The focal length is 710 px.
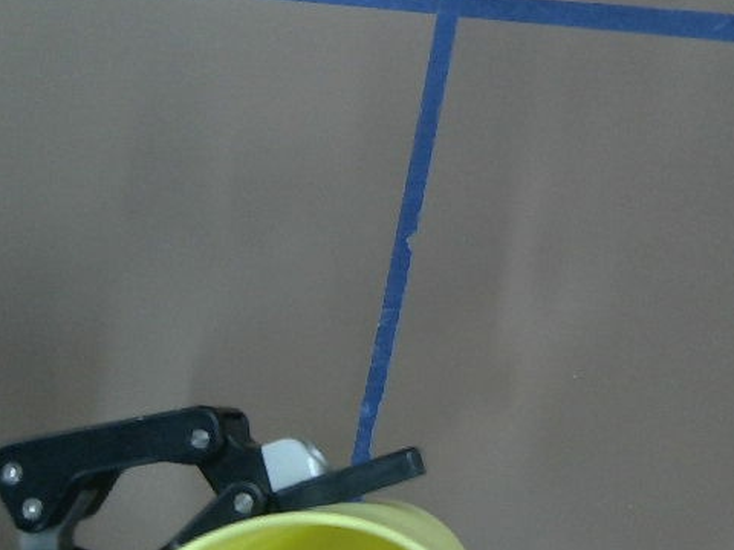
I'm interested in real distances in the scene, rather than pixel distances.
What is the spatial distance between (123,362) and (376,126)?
0.199 meters

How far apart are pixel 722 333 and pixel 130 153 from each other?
0.306 m

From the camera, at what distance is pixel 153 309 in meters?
0.390

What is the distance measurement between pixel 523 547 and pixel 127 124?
0.293 m

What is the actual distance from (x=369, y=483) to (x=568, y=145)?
0.543 ft

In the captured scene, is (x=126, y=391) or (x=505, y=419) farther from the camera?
(x=126, y=391)

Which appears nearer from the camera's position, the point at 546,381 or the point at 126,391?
the point at 546,381

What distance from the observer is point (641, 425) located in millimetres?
276

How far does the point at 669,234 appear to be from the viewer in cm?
26.7

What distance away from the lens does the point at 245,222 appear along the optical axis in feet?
1.175

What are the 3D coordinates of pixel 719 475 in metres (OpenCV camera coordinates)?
(0.136, 0.078, 0.264)

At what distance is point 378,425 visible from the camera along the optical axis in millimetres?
331

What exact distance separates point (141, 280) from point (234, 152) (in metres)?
0.092

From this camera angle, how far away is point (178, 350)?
38.4cm

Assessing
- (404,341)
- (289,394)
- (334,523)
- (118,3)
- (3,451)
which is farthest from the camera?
(118,3)

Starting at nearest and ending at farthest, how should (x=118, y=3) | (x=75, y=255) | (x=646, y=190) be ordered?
1. (x=646, y=190)
2. (x=118, y=3)
3. (x=75, y=255)

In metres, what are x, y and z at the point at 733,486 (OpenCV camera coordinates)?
(0.140, 0.081, 0.262)

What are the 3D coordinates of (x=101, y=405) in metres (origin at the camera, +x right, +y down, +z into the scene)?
(-0.150, 0.074, 0.412)

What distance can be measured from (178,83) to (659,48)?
0.237m

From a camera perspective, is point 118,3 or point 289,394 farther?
point 118,3

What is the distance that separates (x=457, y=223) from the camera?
0.307 m

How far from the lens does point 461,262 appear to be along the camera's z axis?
1.008 ft

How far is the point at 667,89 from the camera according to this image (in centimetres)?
26.4
